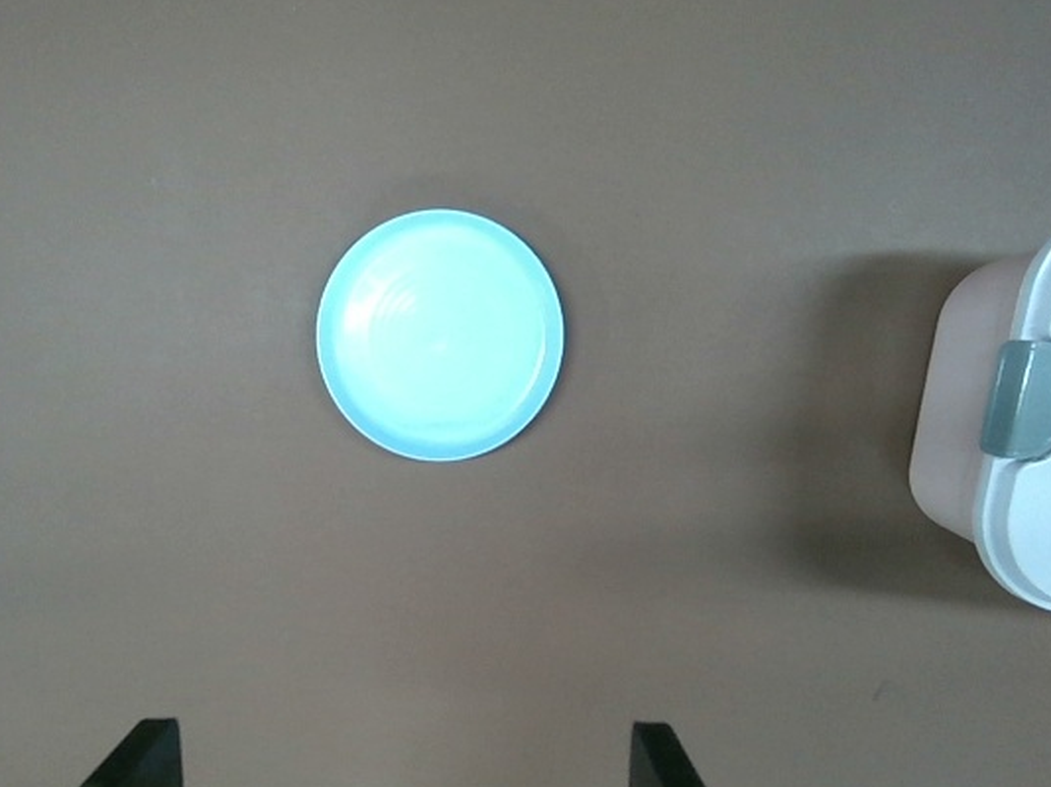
Q: Planning a pinch grasp on the blue plate: how wide is it?
(A) 18.3 cm
(B) 38.7 cm
A: A
Q: distance camera the blue plate
(A) 85.2 cm
(B) 58.0 cm
A: B
